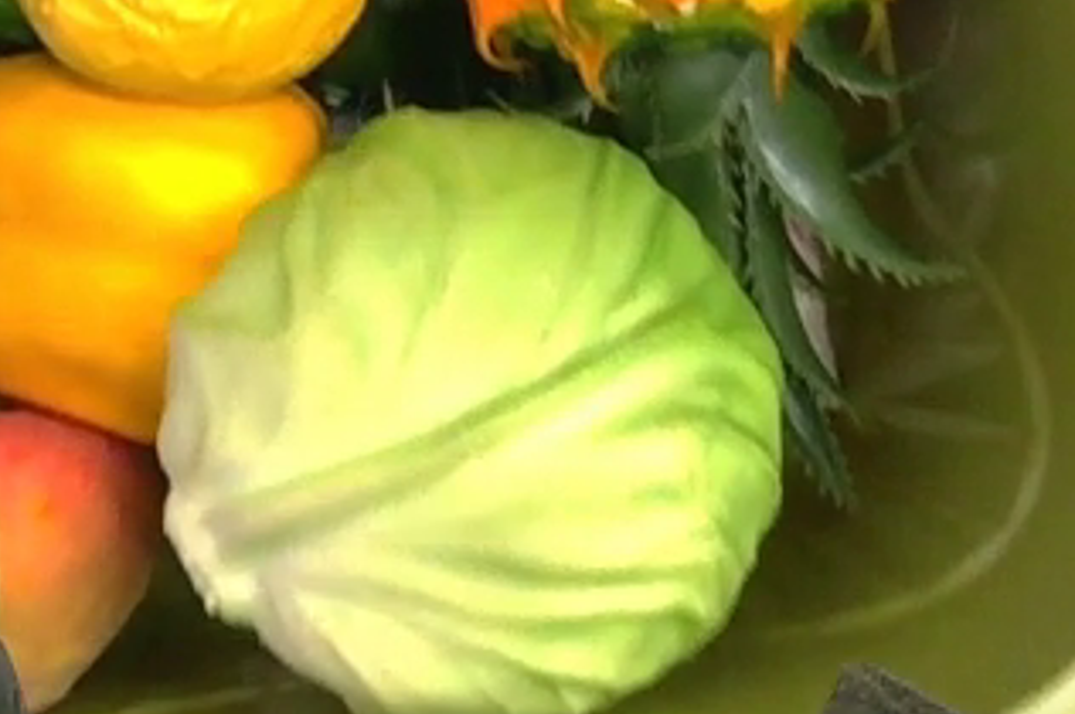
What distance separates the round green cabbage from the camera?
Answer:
Around 0.202 metres.
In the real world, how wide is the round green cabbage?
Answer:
My estimate is 0.092 metres.
